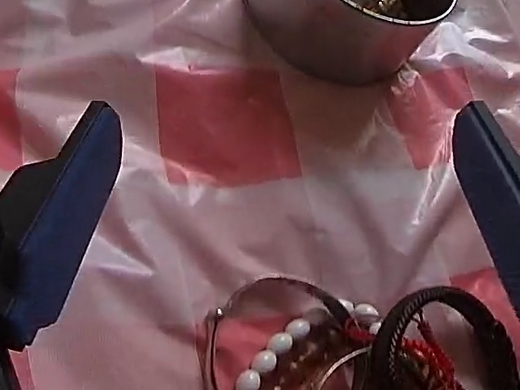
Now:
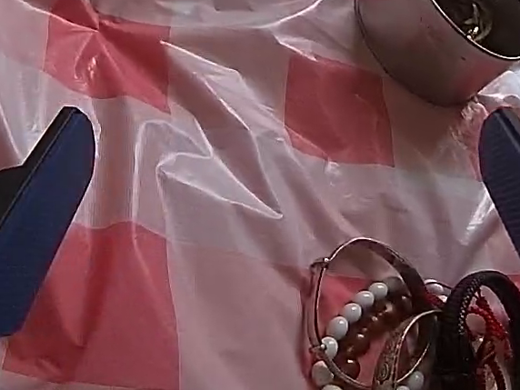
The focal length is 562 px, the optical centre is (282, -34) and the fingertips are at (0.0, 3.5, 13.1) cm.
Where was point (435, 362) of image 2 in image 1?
out of view
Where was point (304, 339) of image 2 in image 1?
out of view
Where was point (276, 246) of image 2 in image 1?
[157, 305]
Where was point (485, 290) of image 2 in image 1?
[430, 308]
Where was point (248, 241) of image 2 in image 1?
[120, 306]
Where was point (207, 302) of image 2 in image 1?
[80, 383]
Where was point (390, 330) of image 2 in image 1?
[310, 378]
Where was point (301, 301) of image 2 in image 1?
[198, 361]
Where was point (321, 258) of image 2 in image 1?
[214, 310]
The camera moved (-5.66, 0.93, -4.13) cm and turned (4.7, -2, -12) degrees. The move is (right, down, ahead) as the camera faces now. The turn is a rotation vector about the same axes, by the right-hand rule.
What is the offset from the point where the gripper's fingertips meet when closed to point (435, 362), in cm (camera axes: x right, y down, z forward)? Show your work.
Same point in image 1: out of view, so can't triangulate
Estimated depth ~ 17.1 cm
Right of the camera ~ 5.9 cm
Down from the camera ~ 15.3 cm
From the fingertips = (right, down, depth) - fingertips = (5.9, 15.3, 17.1) - (0.0, 3.5, 13.1) = (5.9, 11.8, 4.0) cm
Would the fingertips close on that exact spot? no
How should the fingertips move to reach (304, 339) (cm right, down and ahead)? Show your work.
Same point in image 1: out of view, so can't triangulate
Estimated depth ~ 16.8 cm
Right of the camera ~ 0.8 cm
Down from the camera ~ 13.3 cm
From the fingertips = (right, down, depth) - fingertips = (0.8, 13.3, 16.8) - (0.0, 3.5, 13.1) = (0.8, 9.8, 3.7) cm
Would the fingertips close on that exact spot? no
